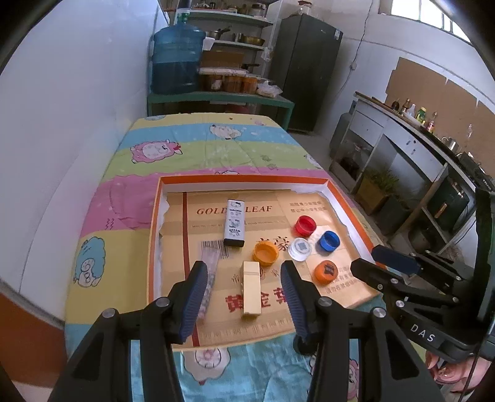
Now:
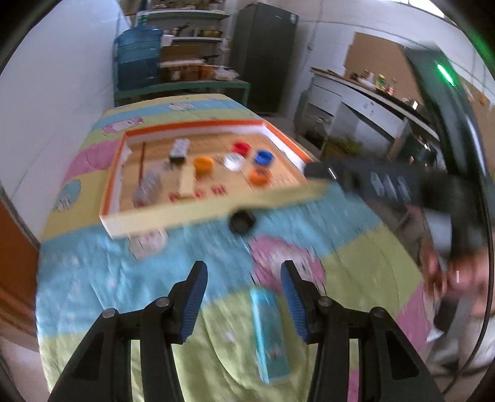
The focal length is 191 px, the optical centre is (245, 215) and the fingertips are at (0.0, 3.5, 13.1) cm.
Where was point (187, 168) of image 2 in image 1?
[248, 262]
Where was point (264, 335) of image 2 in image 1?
out of view
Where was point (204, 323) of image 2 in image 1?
out of view
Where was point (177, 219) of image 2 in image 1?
[240, 340]
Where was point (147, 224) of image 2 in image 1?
[205, 343]
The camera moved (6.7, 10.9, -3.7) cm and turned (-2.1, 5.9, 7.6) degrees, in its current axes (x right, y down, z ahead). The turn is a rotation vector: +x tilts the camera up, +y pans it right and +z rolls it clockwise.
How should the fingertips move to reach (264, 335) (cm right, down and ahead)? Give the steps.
In image 1: out of view, so can't triangulate
Depth by eye ~ 12.6 cm
Right of the camera ~ 1.5 cm
Down from the camera ~ 9.2 cm
Offset = (right, down, depth) - fingertips = (1.5, 9.2, 12.6) - (0.0, 3.5, 13.1) = (1.5, 5.7, -0.5) cm
Would closing now pinch that exact spot? no
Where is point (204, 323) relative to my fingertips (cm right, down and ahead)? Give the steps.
In image 1: out of view, so can't triangulate
Depth by eye ~ 13.5 cm
Right of the camera ~ -3.4 cm
Down from the camera ~ 8.7 cm
Offset = (right, down, depth) - fingertips = (-3.4, 8.7, 13.5) - (0.0, 3.5, 13.1) = (-3.4, 5.2, 0.4) cm
Would closing now pinch that exact spot? no
